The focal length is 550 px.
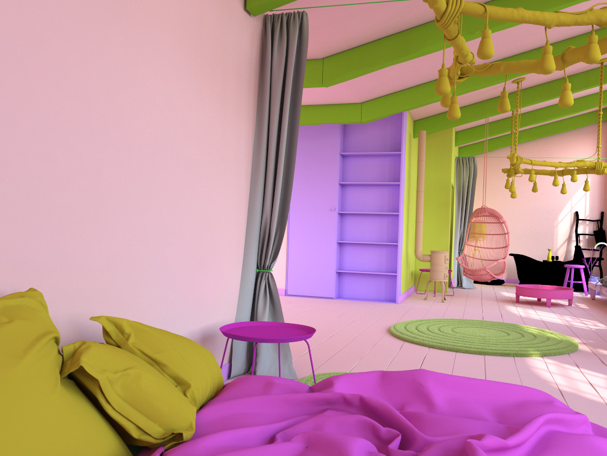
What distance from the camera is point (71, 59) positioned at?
233 centimetres

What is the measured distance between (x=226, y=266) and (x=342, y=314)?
3582mm

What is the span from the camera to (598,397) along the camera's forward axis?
3.70 meters

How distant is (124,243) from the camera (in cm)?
271

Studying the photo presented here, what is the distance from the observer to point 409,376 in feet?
7.39

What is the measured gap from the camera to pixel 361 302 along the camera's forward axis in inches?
333

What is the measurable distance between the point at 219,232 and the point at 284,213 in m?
0.70

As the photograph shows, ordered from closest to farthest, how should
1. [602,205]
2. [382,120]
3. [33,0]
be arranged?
[33,0], [382,120], [602,205]

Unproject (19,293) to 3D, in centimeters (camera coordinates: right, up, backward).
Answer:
(-98, -23, -189)

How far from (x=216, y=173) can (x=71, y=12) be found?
4.87 feet

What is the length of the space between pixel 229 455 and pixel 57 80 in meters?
1.65

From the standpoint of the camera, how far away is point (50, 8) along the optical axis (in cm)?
222

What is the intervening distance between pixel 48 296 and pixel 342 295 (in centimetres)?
692

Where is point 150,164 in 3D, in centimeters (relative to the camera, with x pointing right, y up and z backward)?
(-82, 34, -291)

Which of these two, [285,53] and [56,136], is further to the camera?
[285,53]

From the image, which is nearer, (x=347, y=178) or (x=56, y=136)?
(x=56, y=136)

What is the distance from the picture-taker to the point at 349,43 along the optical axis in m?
5.65

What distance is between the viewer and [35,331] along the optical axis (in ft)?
5.61

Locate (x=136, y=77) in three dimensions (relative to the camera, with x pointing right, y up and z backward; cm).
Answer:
(-85, 76, -277)

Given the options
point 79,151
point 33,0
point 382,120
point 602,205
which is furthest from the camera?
point 602,205

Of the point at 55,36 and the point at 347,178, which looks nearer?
the point at 55,36

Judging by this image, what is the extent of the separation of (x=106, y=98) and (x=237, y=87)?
1485 mm

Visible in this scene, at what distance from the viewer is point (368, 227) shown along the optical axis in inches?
346
